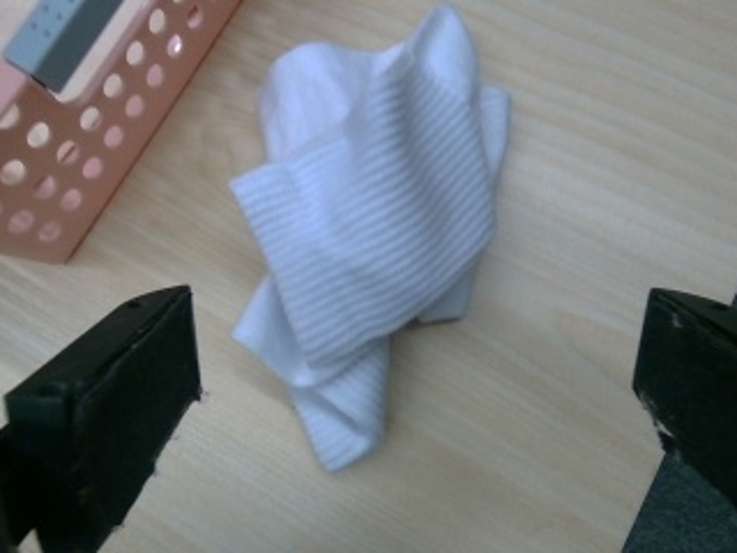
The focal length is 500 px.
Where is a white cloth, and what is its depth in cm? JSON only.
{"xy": [365, 201], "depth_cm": 16.5}
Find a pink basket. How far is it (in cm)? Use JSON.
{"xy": [5, 190], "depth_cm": 16.4}
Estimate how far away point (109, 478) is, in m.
0.066
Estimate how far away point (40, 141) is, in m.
0.169
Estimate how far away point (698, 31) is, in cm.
21.2
